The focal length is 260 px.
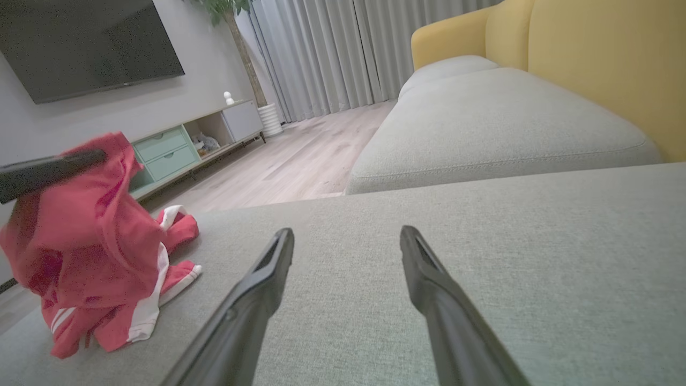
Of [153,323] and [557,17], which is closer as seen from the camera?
[153,323]

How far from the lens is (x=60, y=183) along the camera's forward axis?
20.8 cm

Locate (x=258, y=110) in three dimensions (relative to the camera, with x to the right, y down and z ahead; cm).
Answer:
(-99.0, -121.3, 306.2)

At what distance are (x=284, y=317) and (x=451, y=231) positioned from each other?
164 mm

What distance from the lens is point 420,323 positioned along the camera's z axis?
17.3 cm

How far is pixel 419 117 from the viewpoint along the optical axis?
714mm

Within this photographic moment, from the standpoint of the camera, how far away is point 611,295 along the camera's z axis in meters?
0.154

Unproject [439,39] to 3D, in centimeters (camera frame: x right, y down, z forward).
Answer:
(81.9, -149.9, 221.9)

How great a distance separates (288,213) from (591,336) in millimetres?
345

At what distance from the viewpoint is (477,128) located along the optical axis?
0.533 m

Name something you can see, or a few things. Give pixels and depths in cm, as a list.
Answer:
- yellow upholstered backrest (605, 64): 56.9 cm

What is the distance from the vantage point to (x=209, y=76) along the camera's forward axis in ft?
8.907

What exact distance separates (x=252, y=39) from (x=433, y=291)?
4194 millimetres

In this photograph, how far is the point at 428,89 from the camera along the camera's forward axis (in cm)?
108.9

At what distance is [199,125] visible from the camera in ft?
8.400

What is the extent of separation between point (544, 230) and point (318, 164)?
166.3cm

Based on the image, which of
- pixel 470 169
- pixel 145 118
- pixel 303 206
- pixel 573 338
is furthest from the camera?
pixel 145 118

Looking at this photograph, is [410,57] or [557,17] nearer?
[557,17]
